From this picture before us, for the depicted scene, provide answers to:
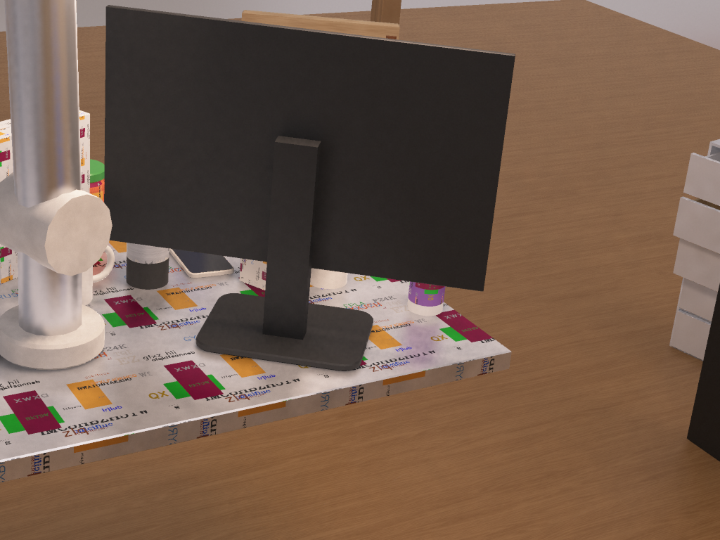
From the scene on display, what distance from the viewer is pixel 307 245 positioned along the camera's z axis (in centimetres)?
174.9

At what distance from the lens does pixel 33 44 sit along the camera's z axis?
1.541 metres

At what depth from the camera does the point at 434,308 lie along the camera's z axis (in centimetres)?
192.4

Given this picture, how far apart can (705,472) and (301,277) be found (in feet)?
6.066

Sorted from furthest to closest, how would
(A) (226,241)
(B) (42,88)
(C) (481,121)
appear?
(A) (226,241) → (C) (481,121) → (B) (42,88)

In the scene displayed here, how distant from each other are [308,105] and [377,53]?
11.1 centimetres

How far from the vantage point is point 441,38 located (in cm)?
696.4

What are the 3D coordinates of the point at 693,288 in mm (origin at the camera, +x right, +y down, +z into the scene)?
(933, 52, 3801)

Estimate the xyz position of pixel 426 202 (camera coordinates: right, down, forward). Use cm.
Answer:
(8.5, -8.6, 173.1)

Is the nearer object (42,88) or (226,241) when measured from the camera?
(42,88)

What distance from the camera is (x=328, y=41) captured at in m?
1.666

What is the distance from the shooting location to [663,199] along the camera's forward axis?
16.551 feet

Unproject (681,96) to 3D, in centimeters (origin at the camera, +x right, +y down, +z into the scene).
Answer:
(150.2, -80.9, 634.6)

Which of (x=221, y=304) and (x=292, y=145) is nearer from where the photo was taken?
(x=292, y=145)

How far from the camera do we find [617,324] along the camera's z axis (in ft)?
13.195

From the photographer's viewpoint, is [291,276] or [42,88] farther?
[291,276]

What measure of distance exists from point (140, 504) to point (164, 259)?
3.918ft

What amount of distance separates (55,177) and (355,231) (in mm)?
389

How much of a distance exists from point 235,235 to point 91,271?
0.221 m

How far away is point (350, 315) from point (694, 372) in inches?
83.86

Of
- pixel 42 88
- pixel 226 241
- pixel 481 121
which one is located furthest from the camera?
pixel 226 241

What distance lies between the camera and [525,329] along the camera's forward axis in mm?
3938

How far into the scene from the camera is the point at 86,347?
1704mm
